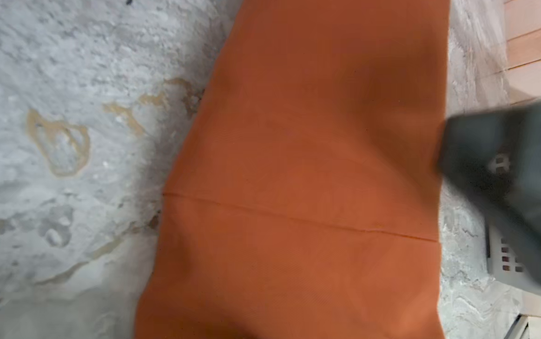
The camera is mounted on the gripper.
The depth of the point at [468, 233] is 32.1 centimeters.
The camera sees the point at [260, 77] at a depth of 10.4 centimeters.
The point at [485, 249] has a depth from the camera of 36.3 centimeters.
